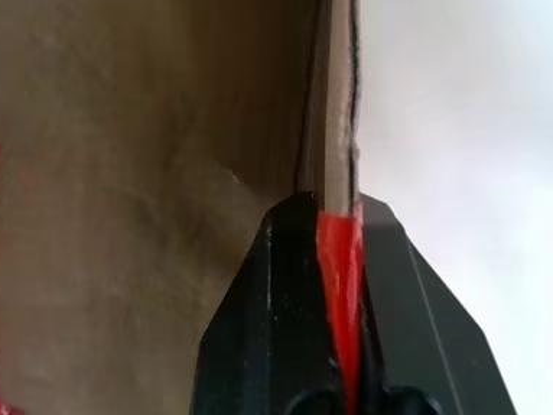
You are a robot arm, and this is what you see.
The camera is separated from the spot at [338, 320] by 0.063 m.
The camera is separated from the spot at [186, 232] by 0.105 m.
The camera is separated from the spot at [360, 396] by 0.062 m.
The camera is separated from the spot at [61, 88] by 0.087 m.
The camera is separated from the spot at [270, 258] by 0.069 m.
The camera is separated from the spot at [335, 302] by 0.064 m.
